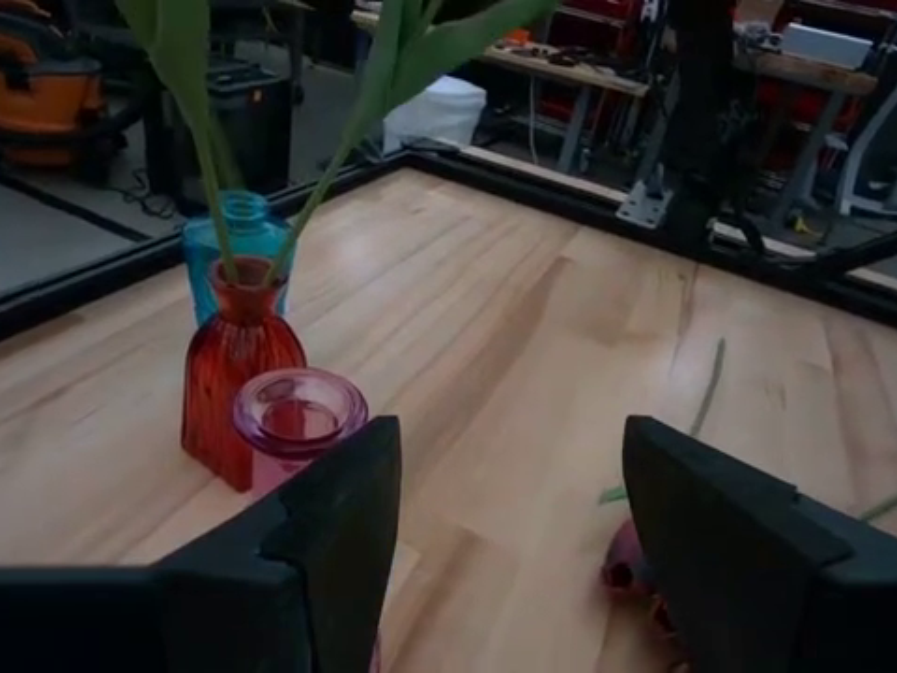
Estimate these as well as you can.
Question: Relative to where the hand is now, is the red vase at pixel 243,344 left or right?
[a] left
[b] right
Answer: a

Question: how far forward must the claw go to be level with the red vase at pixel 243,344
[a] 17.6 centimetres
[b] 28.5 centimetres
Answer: a

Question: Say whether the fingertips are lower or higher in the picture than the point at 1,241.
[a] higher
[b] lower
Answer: b

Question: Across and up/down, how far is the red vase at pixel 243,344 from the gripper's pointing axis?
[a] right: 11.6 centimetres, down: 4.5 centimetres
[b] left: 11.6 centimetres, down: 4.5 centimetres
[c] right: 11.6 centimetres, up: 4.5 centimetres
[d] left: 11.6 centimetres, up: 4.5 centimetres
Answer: b

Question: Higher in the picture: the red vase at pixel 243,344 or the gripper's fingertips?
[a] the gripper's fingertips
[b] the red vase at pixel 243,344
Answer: b

